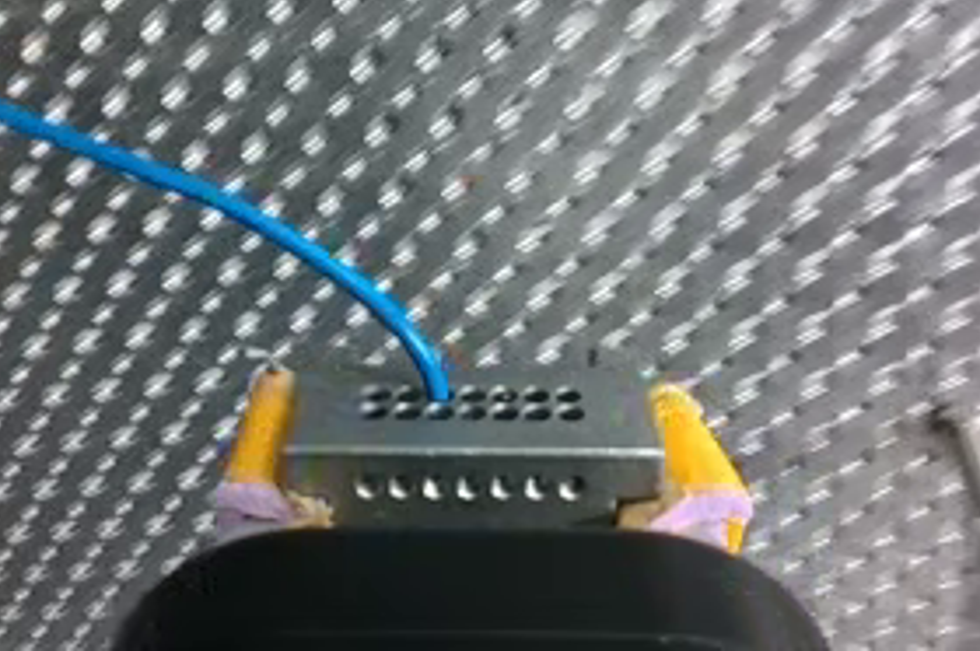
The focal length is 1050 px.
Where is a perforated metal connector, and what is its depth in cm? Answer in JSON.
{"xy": [530, 453], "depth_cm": 11.9}
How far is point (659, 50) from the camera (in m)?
0.29
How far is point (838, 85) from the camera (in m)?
0.29
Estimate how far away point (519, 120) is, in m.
0.30
